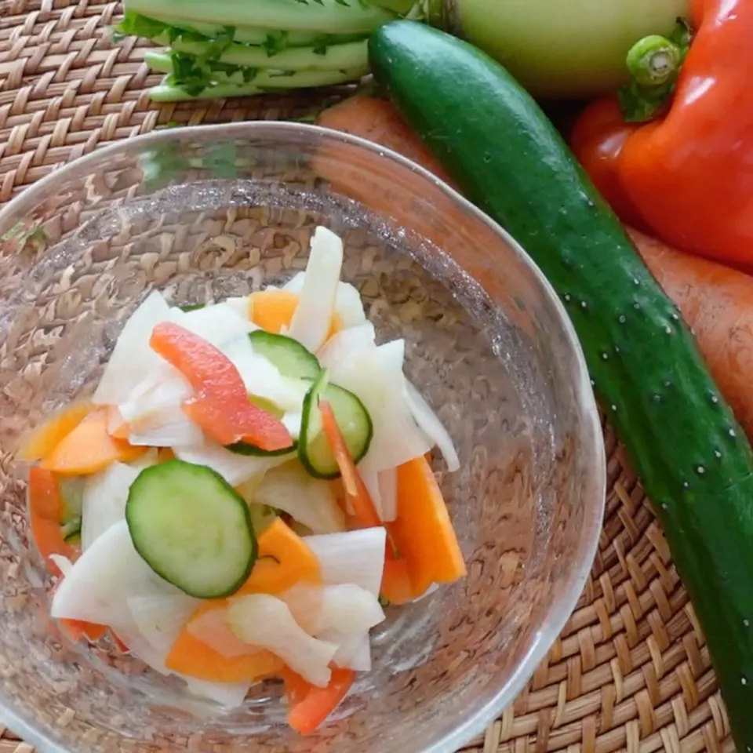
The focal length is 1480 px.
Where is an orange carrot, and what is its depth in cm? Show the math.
Pixel: (424, 528)
Edges: (410, 460), (437, 581)
Apparent size = sqrt((437 - 410)^2 + (581 - 460)^2) = 124 px
Physical size ≈ 3.3 cm
Depth = focal length * physical size / apparent size = 1480 * 3.3 / 124 = 39.4 cm
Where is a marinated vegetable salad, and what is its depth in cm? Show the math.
Pixel: (245, 493)
Edges: (143, 658), (362, 305)
Apparent size = sqrt((362 - 143)^2 + (658 - 305)^2) = 415 px
Physical size ≈ 10.8 cm
Depth = focal length * physical size / apparent size = 1480 * 10.8 / 415 = 38.5 cm
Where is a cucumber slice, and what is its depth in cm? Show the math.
Pixel: (191, 529)
Edges: (143, 471), (238, 587)
Apparent size = sqrt((238 - 143)^2 + (587 - 471)^2) = 150 px
Physical size ≈ 3.7 cm
Depth = focal length * physical size / apparent size = 1480 * 3.7 / 150 = 36.5 cm
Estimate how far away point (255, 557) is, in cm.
36.9
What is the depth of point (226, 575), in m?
0.36
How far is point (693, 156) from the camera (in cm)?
47.4
